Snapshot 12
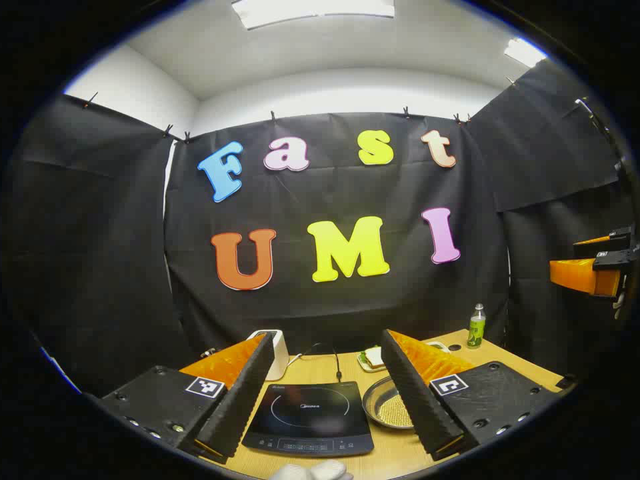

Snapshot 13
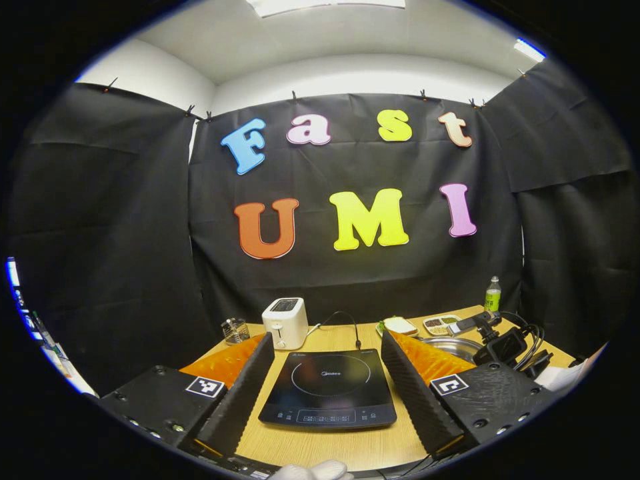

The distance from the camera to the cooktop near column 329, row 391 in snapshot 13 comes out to 345 millimetres.
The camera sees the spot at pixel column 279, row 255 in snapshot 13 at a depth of 910 millimetres.
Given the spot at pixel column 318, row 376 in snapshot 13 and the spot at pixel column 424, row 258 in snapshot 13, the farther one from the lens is the spot at pixel column 424, row 258 in snapshot 13.
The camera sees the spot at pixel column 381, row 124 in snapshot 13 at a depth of 924 millimetres.
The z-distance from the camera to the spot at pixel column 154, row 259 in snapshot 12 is 716 millimetres.
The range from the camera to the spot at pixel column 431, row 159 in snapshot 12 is 933 millimetres.
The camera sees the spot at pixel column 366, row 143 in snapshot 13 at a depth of 923 millimetres.
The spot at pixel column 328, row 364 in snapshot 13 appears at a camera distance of 459 millimetres.
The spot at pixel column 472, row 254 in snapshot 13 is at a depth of 832 millimetres.
